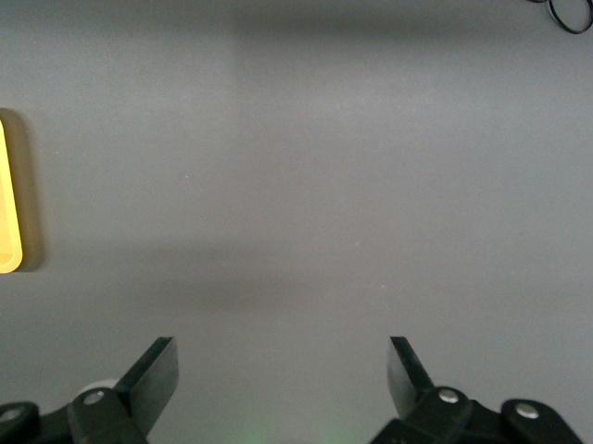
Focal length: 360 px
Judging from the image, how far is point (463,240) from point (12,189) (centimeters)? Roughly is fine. 74 centimeters
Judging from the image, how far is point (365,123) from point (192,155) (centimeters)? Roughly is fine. 27 centimeters
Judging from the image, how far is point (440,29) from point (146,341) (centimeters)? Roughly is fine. 69 centimeters
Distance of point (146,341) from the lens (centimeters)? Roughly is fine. 63 centimeters
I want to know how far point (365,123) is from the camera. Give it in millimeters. 551 millimeters
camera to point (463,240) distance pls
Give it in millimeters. 588 millimeters
